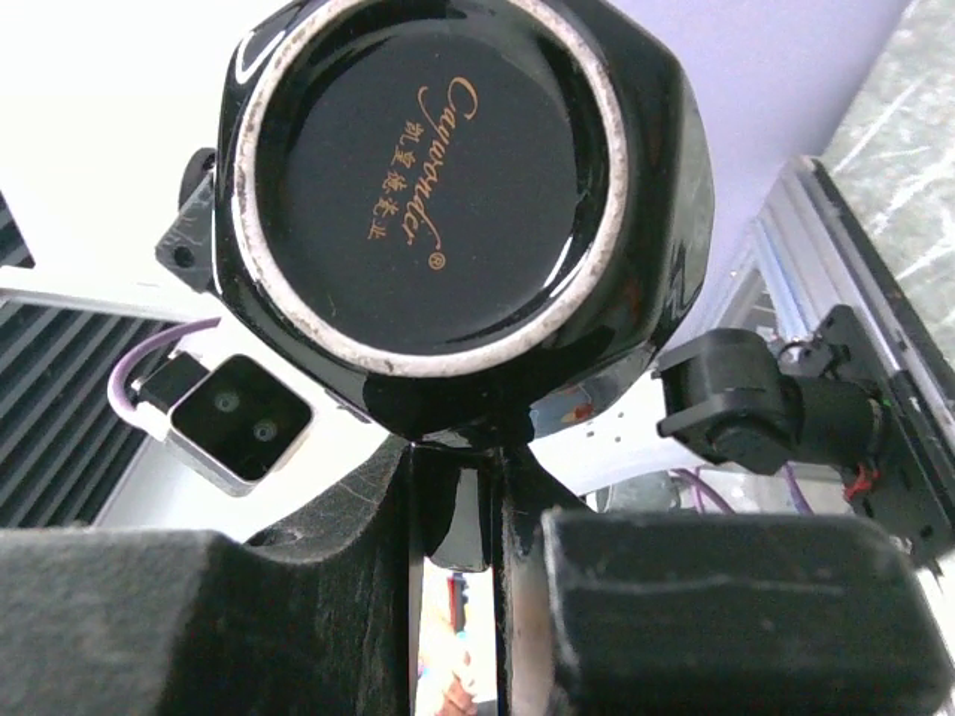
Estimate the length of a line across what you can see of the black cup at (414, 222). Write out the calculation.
Actual size ≈ 8.7 cm
Endpoints: (215, 222), (711, 222)
Size in the image = 711 - 215 = 496 px
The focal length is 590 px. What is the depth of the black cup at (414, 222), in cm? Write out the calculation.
Depth = focal length × actual size / size in the image = 590 × 8.7 / 496 = 10.3 cm
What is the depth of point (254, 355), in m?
0.240
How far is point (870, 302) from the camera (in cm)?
43.9
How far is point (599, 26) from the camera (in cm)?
8.9
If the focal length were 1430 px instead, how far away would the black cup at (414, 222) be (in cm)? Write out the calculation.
Depth = focal length × actual size / size in the image = 1430 × 8.7 / 496 = 25.1 cm
